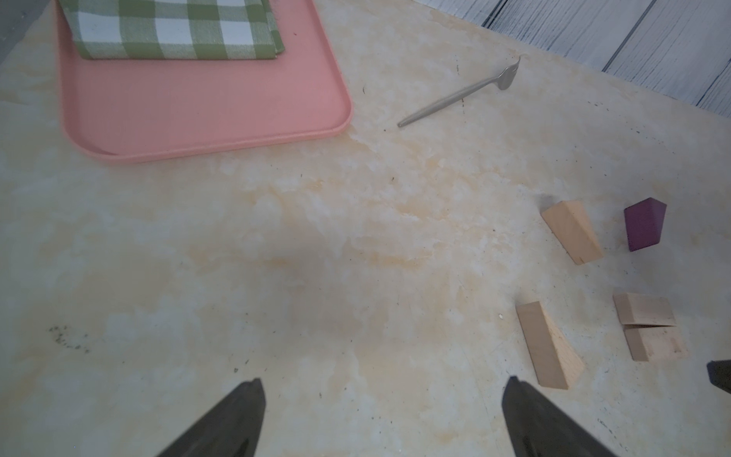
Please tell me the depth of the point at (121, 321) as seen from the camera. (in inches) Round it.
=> ~7 inches
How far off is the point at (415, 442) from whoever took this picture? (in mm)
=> ~180 millimetres
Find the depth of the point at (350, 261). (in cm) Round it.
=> ~22 centimetres
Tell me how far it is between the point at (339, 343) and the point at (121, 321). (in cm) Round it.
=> ~14 centimetres
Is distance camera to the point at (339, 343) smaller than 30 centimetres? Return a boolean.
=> true
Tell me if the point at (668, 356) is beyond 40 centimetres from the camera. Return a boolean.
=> false
